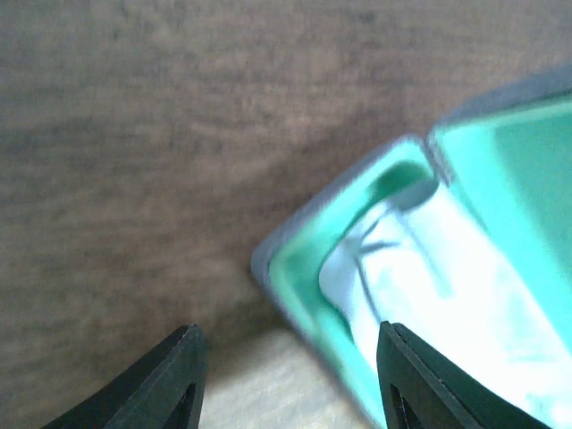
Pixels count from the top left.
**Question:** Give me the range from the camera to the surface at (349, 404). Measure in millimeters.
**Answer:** Roughly 117 mm.

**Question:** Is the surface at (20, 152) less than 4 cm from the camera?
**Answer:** nope

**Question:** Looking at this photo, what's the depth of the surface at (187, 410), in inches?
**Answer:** The depth is 3.3 in.

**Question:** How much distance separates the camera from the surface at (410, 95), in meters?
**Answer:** Depth: 0.128 m.

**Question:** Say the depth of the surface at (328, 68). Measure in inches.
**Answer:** Roughly 4.5 in.

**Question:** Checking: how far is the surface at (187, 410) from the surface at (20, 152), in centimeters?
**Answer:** Somewhere around 7.4 cm.

